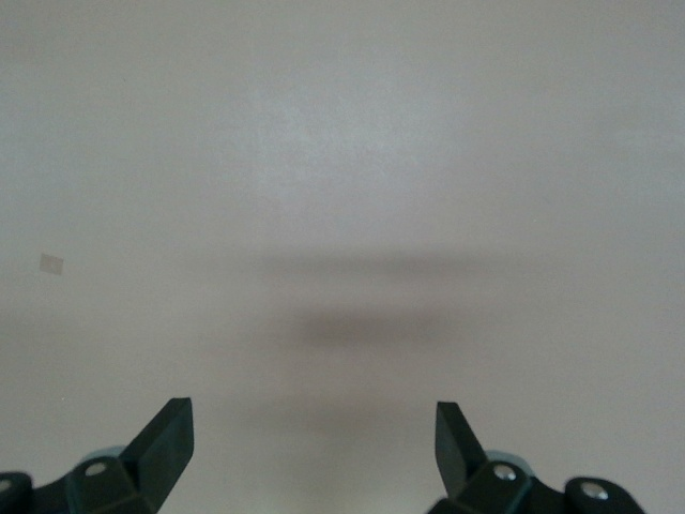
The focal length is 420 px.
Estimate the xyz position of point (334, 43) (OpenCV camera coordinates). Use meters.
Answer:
(-0.013, -0.261, 0.500)

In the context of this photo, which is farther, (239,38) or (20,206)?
(20,206)

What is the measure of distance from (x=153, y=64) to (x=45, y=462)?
579 mm

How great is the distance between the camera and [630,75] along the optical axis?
50.2 cm

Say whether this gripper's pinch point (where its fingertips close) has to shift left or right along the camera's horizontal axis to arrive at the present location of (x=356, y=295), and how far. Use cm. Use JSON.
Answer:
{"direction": "right", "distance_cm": 2.6}

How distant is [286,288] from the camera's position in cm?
55.1

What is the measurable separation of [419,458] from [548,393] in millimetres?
204

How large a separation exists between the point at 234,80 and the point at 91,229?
27.0 centimetres

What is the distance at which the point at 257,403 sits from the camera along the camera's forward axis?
0.579m

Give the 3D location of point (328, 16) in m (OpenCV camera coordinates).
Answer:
(-0.021, -0.291, 0.495)

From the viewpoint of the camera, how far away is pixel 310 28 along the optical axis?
0.498m

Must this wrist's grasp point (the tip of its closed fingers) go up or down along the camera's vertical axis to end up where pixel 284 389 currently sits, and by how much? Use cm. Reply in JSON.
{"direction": "down", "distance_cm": 12.2}

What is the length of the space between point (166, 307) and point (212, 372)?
10.8 centimetres

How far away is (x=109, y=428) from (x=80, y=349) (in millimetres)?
123

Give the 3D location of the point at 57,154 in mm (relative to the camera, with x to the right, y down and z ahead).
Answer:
(-369, -133, 526)

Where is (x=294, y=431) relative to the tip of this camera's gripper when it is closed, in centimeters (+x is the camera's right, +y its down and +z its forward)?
(-6.1, 18.5, 42.2)

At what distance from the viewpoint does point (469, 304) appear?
0.552 metres

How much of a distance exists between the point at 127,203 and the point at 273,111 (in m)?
0.224

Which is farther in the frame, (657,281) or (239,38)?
(657,281)

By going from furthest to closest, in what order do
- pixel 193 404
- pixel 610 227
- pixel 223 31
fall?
pixel 193 404 → pixel 610 227 → pixel 223 31

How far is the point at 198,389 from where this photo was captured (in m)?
0.576

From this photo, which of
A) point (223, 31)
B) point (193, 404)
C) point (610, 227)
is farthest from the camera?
point (193, 404)

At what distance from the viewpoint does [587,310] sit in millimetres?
552

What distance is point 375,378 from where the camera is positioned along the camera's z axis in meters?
0.571

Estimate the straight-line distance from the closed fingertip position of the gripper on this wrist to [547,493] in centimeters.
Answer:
8.7

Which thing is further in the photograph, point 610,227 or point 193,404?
point 193,404

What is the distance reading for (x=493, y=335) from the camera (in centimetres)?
55.9
